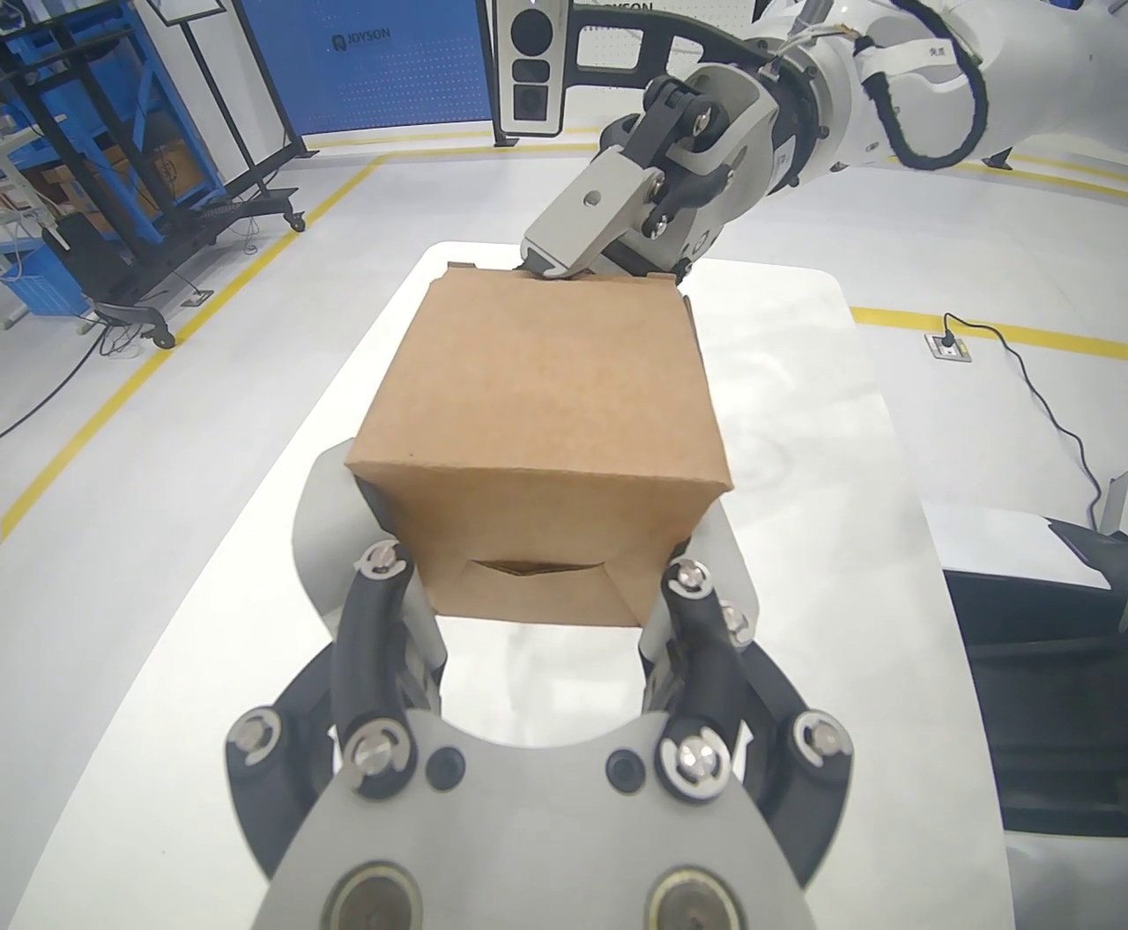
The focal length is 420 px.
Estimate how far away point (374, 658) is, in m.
0.069
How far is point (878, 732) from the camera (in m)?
0.257
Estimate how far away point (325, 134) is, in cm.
280.4
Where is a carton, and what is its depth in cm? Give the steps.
Pixel: (538, 387)
Edges: (356, 436), (726, 458)
Apparent size = sqrt((726 - 356)^2 + (458 - 436)^2) = 371 px
Real size ≈ 7.9 cm
Distance = focal length * real size / apparent size = 420 * 7.9 / 371 = 8.9 cm
